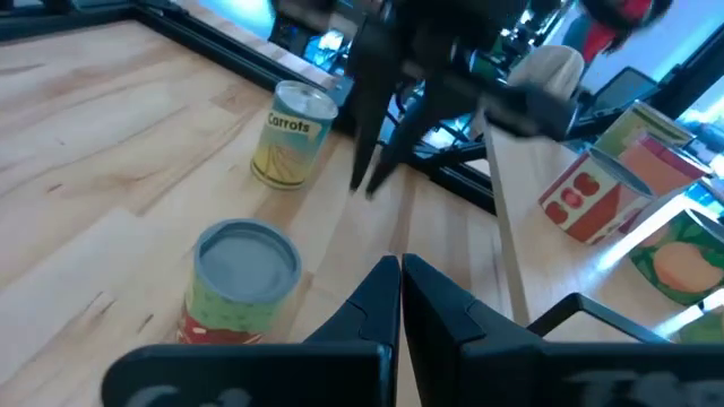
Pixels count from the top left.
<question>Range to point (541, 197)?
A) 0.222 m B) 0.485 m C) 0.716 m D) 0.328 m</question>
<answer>D</answer>
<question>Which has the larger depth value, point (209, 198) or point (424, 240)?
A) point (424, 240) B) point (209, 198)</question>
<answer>A</answer>
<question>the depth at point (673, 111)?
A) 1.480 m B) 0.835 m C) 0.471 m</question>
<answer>C</answer>
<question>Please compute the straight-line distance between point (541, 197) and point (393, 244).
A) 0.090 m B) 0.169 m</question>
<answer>B</answer>
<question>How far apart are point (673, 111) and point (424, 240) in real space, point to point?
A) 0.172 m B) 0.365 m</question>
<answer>B</answer>
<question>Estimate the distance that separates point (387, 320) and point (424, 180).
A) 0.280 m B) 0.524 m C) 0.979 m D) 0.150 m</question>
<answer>B</answer>
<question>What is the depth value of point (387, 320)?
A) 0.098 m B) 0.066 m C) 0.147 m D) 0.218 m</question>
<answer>B</answer>
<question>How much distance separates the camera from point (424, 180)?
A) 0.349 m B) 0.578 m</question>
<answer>B</answer>
